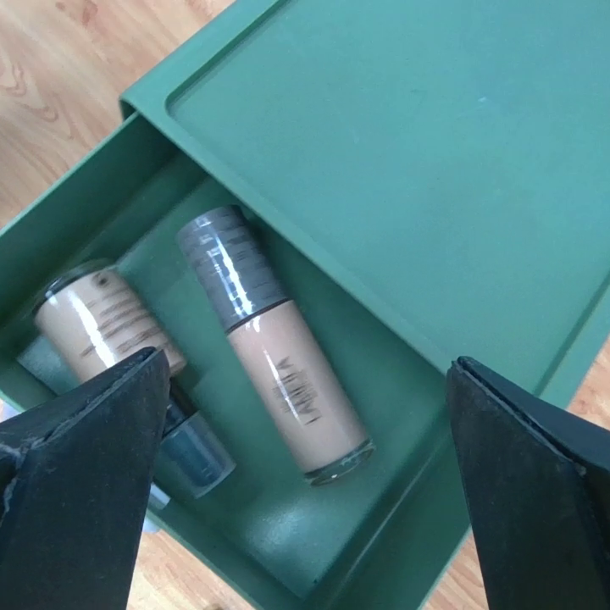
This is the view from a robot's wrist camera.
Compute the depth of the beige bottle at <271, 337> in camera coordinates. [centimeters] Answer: 21.6 centimeters
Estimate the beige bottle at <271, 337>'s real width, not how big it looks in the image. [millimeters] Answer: 30 millimeters
